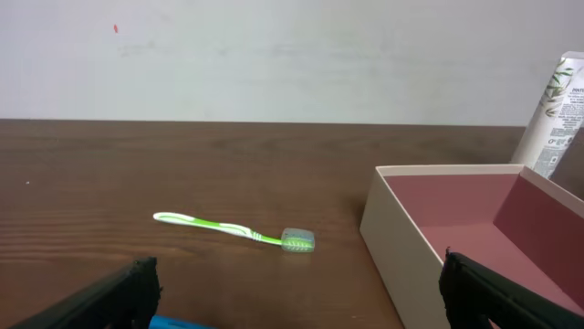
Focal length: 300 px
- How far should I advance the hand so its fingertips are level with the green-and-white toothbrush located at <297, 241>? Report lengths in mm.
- 179 mm.
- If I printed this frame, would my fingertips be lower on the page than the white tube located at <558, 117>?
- Yep.
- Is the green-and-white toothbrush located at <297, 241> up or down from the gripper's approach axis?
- Down.
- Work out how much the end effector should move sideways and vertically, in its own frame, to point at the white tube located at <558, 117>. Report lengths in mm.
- 326 mm right, 34 mm down.
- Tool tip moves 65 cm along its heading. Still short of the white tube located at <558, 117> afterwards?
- Nope.
